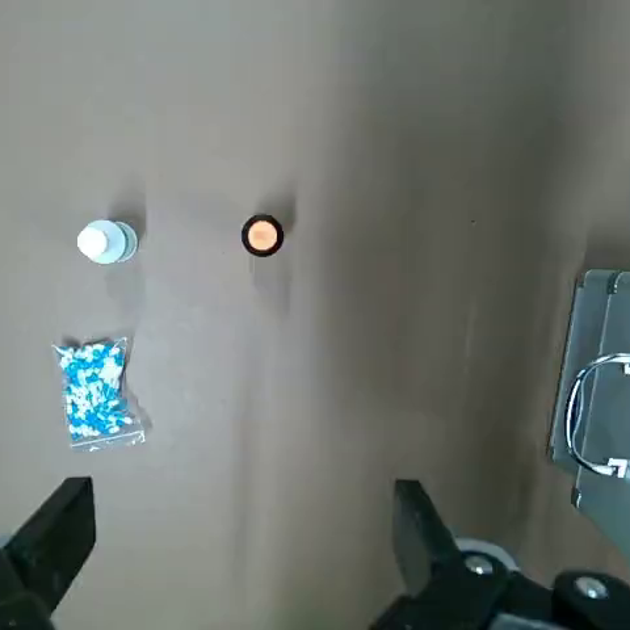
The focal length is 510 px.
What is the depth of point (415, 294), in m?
0.620
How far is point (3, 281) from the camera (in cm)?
60.0
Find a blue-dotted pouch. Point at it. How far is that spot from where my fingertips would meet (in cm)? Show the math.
Where the fingertips would meet: at (247, 487), depth ~ 15.6 cm
Blue-dotted pouch: at (101, 416), depth ~ 62.1 cm
Ahead = object depth - fingertip depth = 62.1 - 15.6 = 46.5 cm
Right of the fingertips ~ -20.2 cm
Down from the fingertips ~ 6.5 cm
Total distance = sqrt(ahead**2 + right**2 + down**2) = sqrt(46.5**2 + (-20.2)**2 + 6.5**2) = 51.1 cm
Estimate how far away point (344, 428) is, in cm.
64.4
